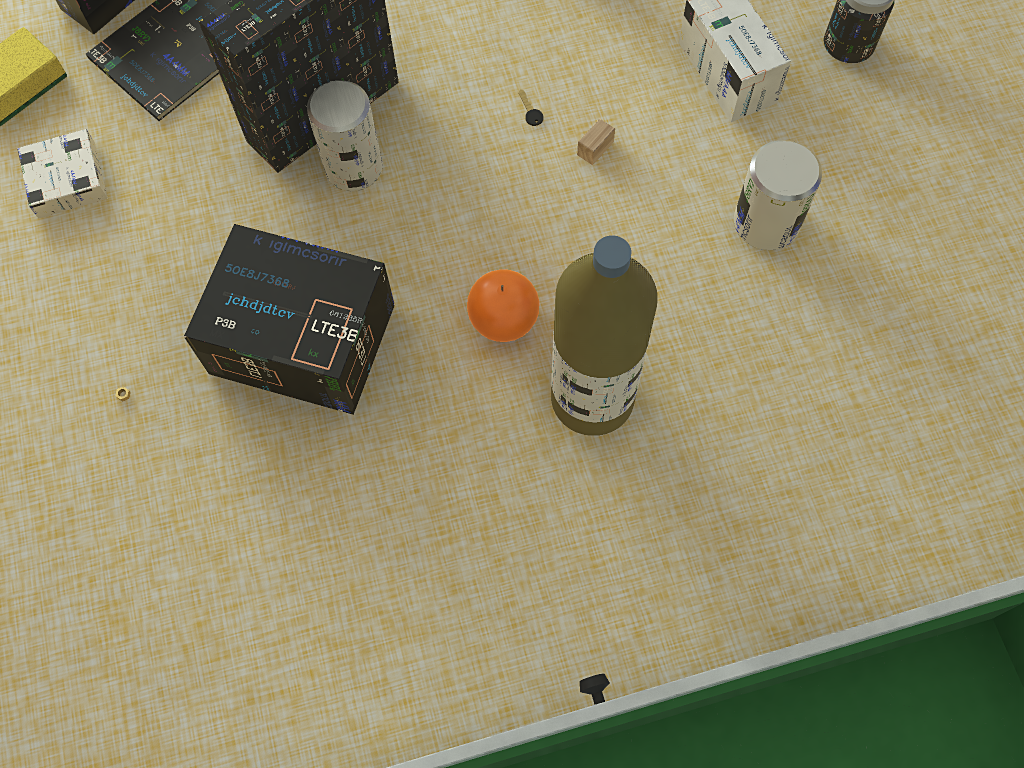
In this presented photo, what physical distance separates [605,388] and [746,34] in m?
0.484

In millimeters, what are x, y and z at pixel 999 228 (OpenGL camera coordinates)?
(542, 173, -1263)

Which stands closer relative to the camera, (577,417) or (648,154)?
(577,417)

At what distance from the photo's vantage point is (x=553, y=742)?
3.187ft

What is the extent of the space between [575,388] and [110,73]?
70.9cm

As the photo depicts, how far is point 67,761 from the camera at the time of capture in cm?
106.3

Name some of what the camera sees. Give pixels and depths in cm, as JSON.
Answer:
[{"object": "key", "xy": [531, 112], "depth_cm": 132.7}]

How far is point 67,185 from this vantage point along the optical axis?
4.167 feet

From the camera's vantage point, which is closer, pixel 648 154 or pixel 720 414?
pixel 720 414

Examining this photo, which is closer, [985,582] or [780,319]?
[985,582]

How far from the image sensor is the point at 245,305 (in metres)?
1.132

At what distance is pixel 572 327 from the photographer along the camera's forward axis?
3.169ft

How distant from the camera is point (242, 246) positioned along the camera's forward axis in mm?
1158

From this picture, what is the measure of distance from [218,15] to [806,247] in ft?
2.187

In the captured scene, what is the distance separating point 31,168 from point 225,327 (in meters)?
0.354

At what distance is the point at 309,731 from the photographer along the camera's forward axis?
107.0 centimetres

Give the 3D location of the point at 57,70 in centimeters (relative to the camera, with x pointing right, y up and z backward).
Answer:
(-53.6, 37.0, -134.2)

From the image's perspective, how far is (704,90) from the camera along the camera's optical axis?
4.395 feet
